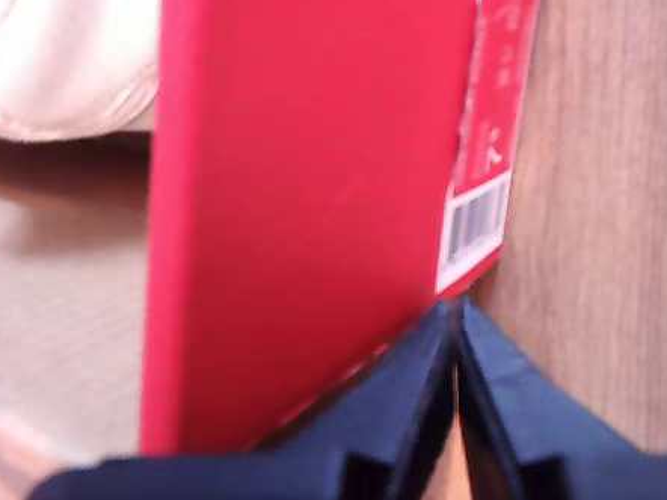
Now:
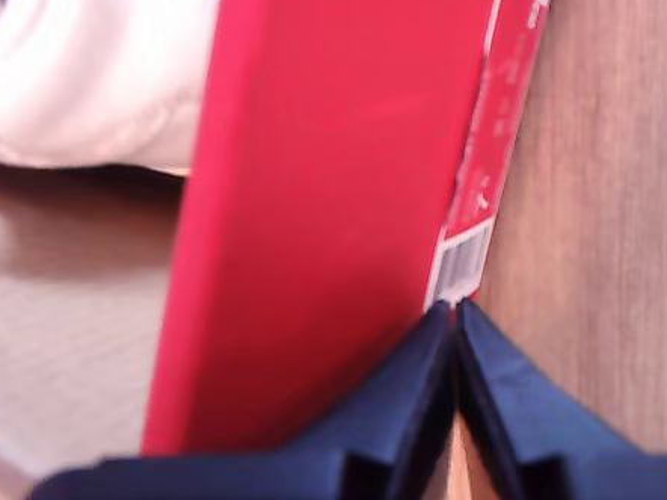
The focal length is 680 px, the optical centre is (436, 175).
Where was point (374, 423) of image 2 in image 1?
on the gripper
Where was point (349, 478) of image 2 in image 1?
on the gripper
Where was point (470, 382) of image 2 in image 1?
on the gripper
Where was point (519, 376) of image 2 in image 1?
on the gripper
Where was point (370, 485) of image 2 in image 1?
on the gripper
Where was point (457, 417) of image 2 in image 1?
on the gripper
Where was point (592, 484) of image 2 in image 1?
on the gripper
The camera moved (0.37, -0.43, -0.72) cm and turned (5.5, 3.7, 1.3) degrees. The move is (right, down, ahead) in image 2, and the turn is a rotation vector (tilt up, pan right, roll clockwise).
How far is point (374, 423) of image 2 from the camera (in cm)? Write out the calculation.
In image 1: it moves with the camera, so can't triangulate
Depth by eye ≈ 8.6 cm
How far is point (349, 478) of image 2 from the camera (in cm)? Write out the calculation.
In image 1: it moves with the camera, so can't triangulate
Depth by eye ≈ 5.8 cm
